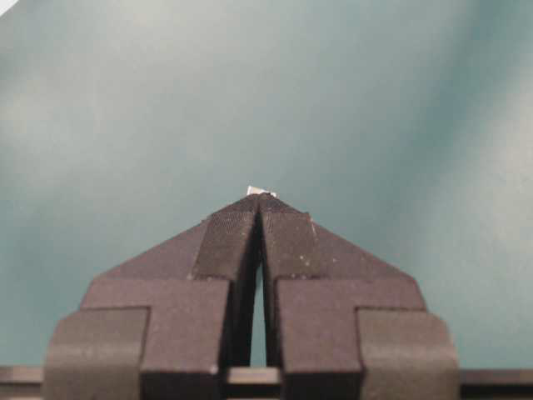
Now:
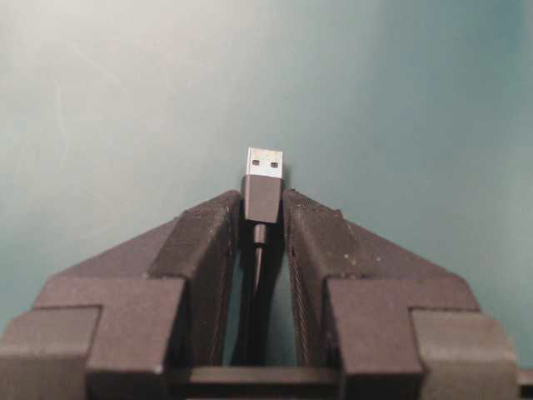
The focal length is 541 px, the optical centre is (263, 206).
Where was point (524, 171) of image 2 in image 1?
[435, 262]
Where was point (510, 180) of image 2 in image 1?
[425, 266]
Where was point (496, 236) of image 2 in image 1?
hidden
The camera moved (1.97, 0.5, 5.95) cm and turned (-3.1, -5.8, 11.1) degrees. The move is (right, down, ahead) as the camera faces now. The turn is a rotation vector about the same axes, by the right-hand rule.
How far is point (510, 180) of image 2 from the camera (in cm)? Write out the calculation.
Match in image 1: (425, 266)
Lens distortion: small
Without the rotation = (425, 266) rotated by (3.1, 5.8, -11.1) degrees = (492, 200)
Shift in y = 200 - 180 = 20 px
Pixels from centre = 200 - 206 = -6 px
Depth = (focal length * move down - pixels from centre * move ahead) / shift = (541 * 0.5 - (-6) * 5.95) / 20 = (270.5 - (-35.7)) / 20 = 306.2 / 20 = 15.3 cm
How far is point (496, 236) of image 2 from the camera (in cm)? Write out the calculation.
Match in image 1: hidden, so can't triangulate
Depth by eye ≈ 15.1 cm
